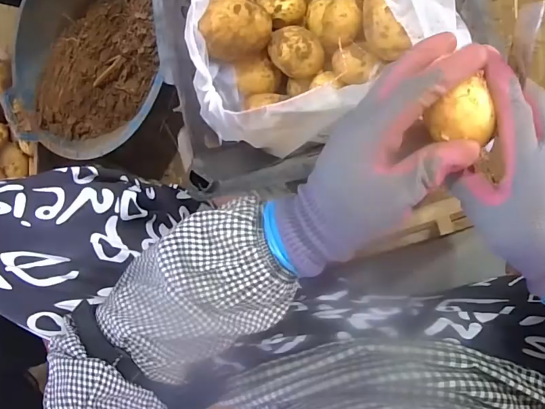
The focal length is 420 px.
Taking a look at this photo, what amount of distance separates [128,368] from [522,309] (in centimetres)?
34.7

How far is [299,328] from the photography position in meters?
0.379

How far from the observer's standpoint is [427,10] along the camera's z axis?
1.132 ft

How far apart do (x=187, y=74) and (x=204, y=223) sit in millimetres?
222

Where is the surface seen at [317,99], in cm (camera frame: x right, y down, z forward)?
(4.1, -9.8, 38.2)

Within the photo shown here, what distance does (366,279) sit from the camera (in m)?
0.498

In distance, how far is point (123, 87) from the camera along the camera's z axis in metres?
0.691

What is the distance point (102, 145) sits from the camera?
645mm

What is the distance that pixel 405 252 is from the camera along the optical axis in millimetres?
477

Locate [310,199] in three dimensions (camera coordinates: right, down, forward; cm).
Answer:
(2.3, -0.3, 25.4)

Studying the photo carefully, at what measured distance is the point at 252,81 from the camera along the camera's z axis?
533mm

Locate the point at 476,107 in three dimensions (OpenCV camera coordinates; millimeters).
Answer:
(114, -54, 210)

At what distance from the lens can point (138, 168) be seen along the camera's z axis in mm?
819

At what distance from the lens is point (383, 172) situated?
0.764ft
